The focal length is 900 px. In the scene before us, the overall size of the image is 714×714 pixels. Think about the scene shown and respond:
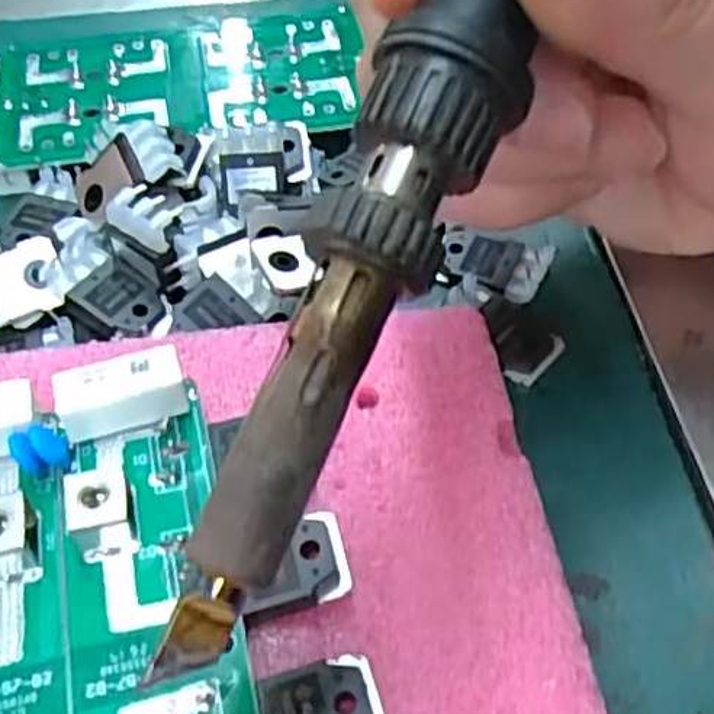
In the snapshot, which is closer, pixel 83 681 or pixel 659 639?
pixel 83 681

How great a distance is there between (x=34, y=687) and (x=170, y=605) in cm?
2.3

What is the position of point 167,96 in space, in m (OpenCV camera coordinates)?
(-0.052, -0.071, 0.243)

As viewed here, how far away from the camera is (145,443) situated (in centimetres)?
16.2

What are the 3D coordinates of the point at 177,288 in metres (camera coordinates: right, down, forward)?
(-0.040, -0.016, 0.201)

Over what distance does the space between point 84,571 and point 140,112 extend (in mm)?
137

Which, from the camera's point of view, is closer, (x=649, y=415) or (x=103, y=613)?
(x=103, y=613)

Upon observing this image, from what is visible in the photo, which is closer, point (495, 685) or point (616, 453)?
point (495, 685)

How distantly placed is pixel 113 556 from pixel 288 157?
0.382 ft

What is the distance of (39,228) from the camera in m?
0.215

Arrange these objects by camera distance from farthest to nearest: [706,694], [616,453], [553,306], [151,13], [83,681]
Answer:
1. [151,13]
2. [553,306]
3. [616,453]
4. [706,694]
5. [83,681]

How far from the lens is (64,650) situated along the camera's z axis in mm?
139

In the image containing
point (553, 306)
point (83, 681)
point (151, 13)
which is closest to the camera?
point (83, 681)

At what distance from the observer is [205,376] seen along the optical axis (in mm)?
182

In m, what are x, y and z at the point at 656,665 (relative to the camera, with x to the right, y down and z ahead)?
(0.052, 0.053, 0.159)

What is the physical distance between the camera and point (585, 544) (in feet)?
0.569

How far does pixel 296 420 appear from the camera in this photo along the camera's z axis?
11.4cm

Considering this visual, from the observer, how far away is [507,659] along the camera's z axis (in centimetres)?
14.6

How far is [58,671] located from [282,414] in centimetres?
5.9

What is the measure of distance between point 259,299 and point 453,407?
0.052 metres

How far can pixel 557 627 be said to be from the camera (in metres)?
0.150

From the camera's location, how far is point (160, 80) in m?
0.248

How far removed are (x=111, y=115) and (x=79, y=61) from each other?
0.99 inches
